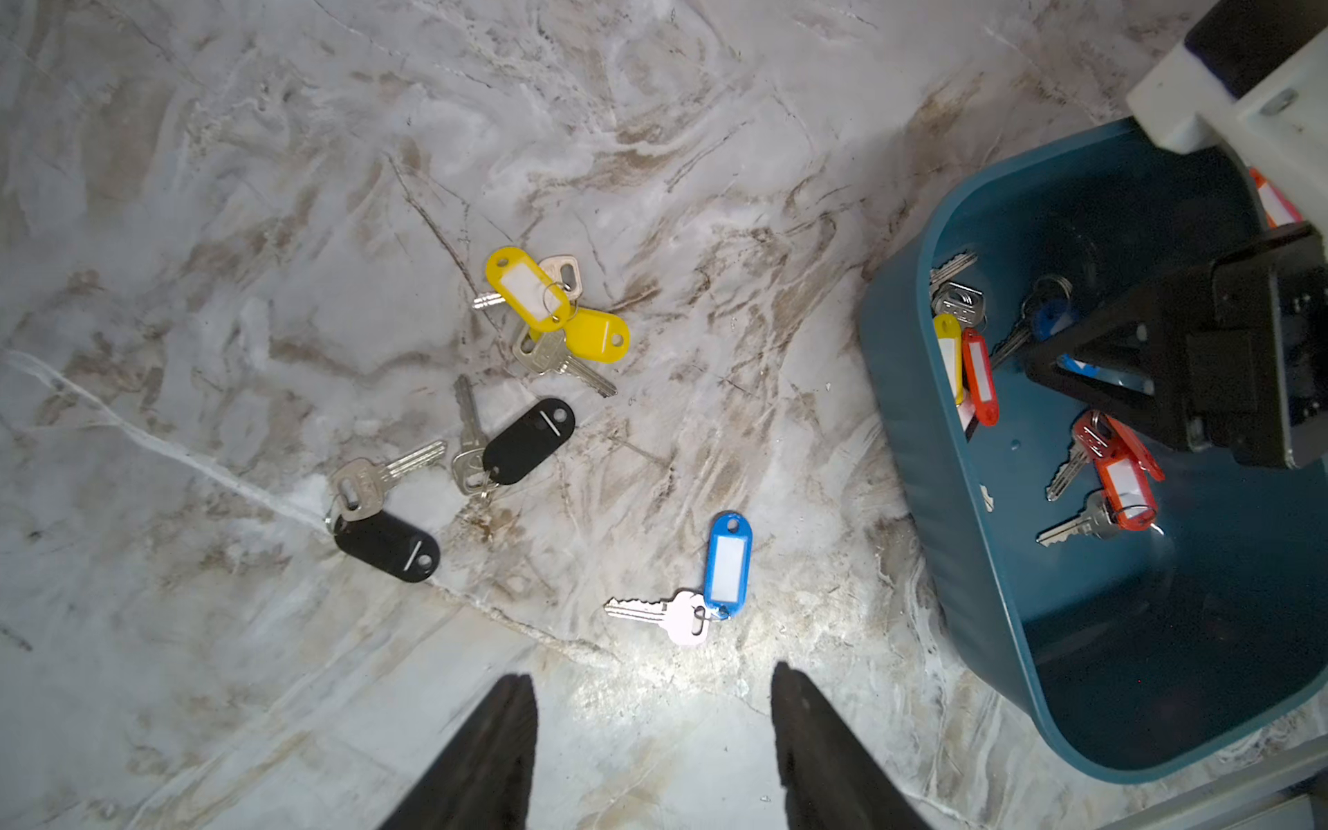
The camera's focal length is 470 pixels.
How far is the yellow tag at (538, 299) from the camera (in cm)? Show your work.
True size ≈ 4.8 cm
Opposite edges: (494, 252), (563, 325)
Size in the image = √((563 − 494)² + (325 − 252)²) = 100 px
Distance from the camera = focal length × true size / size in the image = 470 × 4.8 / 100 = 22.6 cm
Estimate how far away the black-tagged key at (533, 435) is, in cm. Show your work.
True size ≈ 4.7 cm
Opposite edges: (489, 473), (569, 407)
Size in the image = √((569 − 489)² + (473 − 407)²) = 104 px
Distance from the camera = focal length × true size / size in the image = 470 × 4.7 / 104 = 21.2 cm
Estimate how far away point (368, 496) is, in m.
0.215
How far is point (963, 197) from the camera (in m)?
0.179
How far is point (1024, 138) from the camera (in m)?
0.257
